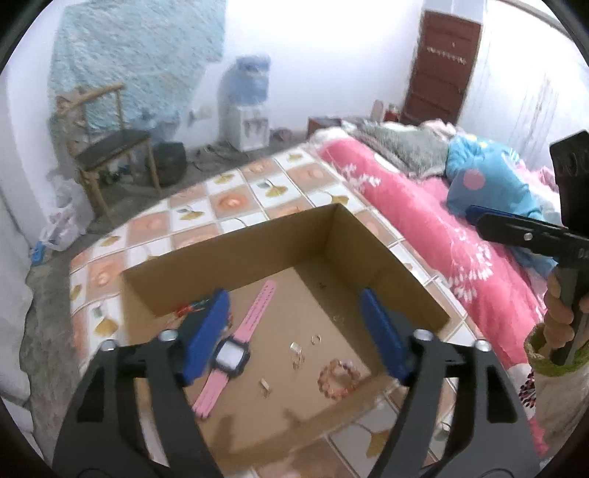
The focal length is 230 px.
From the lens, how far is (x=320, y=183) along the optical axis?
51.3cm

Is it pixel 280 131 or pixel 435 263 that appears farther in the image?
pixel 280 131

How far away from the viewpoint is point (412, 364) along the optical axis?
0.196ft

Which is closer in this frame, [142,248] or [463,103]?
[142,248]

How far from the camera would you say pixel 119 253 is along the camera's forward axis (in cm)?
33.2

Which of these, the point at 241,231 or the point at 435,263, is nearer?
the point at 241,231

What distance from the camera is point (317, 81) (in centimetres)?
172.6

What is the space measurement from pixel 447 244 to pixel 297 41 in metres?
1.90

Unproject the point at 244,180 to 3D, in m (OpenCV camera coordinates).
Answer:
(-0.123, -0.128, 0.522)

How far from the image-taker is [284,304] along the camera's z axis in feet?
1.03

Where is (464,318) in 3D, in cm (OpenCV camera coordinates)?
(29.8, 15.1, 29.7)

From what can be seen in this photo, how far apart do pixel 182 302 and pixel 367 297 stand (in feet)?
0.88

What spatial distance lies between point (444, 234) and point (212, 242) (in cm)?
46.2

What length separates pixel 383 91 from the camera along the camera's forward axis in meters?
2.15

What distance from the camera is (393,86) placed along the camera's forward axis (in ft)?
7.10

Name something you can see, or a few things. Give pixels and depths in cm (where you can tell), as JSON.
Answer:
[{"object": "multicolour bead bracelet", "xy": [192, 306]}, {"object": "pink watch", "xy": [235, 349], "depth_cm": 24.4}, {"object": "ginkgo-leaf tiled cloth", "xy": [228, 202], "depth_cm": 47.3}, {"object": "water dispenser", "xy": [247, 106]}, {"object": "open cardboard box", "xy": [235, 253], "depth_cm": 27.5}, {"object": "peach bead bracelet", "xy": [339, 377]}]

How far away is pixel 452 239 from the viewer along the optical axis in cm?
41.7

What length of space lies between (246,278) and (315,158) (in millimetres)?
398
